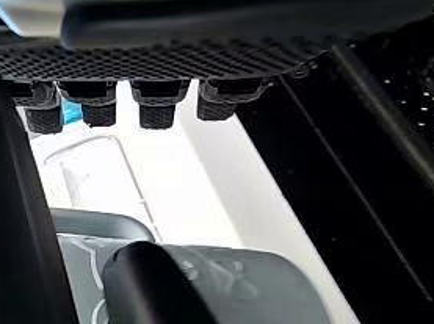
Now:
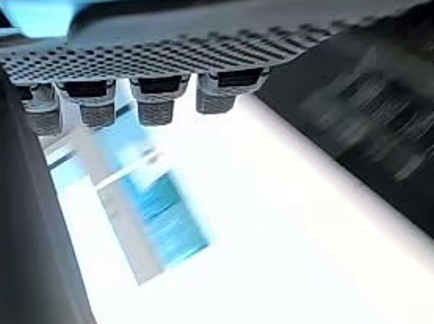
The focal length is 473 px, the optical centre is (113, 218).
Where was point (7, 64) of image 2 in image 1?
on the gripper
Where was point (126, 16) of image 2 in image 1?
on the gripper
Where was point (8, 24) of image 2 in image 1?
on the gripper
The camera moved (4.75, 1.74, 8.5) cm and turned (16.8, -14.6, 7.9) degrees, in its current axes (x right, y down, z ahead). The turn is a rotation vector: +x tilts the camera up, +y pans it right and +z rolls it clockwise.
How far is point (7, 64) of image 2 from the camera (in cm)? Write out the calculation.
In image 1: it moves with the camera, so can't triangulate
Depth by eye ≈ 8.1 cm
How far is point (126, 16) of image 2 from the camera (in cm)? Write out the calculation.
In image 1: it moves with the camera, so can't triangulate
Depth by eye ≈ 5.7 cm
